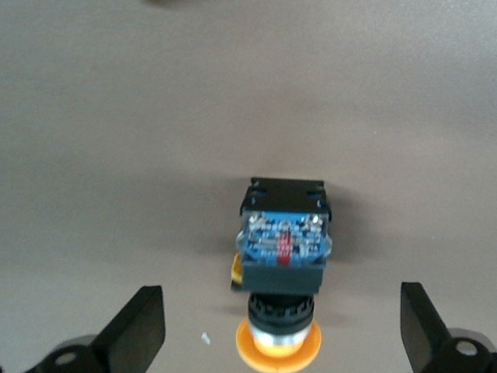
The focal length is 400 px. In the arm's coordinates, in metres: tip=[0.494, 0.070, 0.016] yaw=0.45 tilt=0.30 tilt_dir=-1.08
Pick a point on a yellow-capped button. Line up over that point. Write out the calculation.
Yellow-capped button: pixel (284, 246)
Where the gripper would land: (284, 292)
Gap right in the image ≈ 0.001 m
Gap up in the image ≈ 0.024 m
Image right, in the arm's axes = (cos(yaw), sin(yaw)) = (cos(0.45), sin(0.45)) = (0.900, 0.435)
Image up, in the arm's axes = (-sin(yaw), cos(yaw)) = (-0.435, 0.900)
Move = gap right × image right + gap up × image up = 0.001 × (0.900, 0.435) + 0.024 × (-0.435, 0.900) = (-0.010, 0.022) m
Goal = tip + move = (0.494, 0.070) + (-0.010, 0.022) = (0.484, 0.092) m
Length of the move = √((-0.010)² + 0.022²) = 0.024 m
Lined up before moving (within 0.02 m)? 0.024 ≥ 0.02, so no
